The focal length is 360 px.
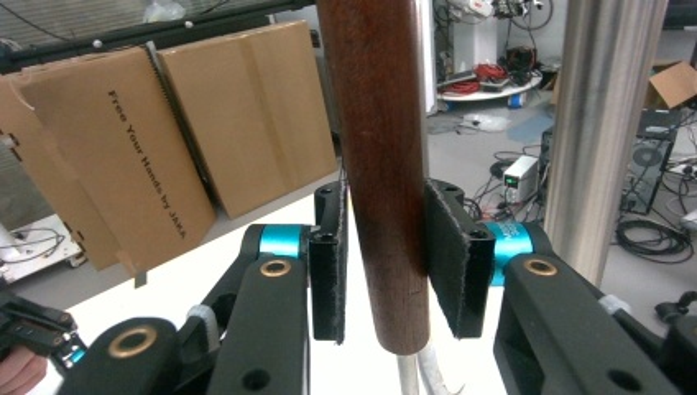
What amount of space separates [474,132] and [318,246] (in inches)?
100.68

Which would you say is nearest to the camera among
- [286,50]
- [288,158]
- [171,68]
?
[171,68]

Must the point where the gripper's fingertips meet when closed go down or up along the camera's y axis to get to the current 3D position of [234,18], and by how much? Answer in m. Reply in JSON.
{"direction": "up", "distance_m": 0.583}

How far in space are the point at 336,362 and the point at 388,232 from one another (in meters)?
0.370

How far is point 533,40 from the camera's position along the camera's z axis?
3.011m

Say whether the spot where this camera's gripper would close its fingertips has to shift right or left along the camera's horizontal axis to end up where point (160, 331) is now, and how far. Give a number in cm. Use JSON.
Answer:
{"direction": "left", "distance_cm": 3.9}

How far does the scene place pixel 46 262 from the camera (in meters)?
1.791

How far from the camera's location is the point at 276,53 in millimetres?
1822

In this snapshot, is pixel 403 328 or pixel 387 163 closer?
pixel 387 163

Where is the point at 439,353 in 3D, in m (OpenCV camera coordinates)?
(0.103, 0.176, 0.402)

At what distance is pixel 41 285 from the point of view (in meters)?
1.751

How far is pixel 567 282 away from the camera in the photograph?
6.4 centimetres

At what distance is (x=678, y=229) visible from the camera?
4.394 ft

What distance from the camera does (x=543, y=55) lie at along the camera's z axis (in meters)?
3.004

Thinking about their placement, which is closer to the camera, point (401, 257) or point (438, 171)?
point (401, 257)

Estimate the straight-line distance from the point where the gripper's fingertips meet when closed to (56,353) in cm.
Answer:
33.8

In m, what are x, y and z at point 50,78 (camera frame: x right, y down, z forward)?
(-0.929, -0.369, 1.102)

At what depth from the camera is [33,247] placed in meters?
1.932

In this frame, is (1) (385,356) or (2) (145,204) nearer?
(1) (385,356)

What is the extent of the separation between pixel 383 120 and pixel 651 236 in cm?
174.1

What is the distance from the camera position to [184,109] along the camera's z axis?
5.407 feet

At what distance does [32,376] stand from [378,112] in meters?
0.433

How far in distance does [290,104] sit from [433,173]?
90.2cm

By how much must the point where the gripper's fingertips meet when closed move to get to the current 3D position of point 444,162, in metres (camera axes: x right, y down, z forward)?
(0.575, -0.219, 2.057)

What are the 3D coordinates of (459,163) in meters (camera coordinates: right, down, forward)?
(0.660, -0.197, 2.122)

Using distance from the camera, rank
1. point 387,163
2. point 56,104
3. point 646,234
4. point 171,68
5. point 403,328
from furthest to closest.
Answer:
point 171,68 > point 646,234 > point 56,104 > point 403,328 > point 387,163

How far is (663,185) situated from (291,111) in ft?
5.985
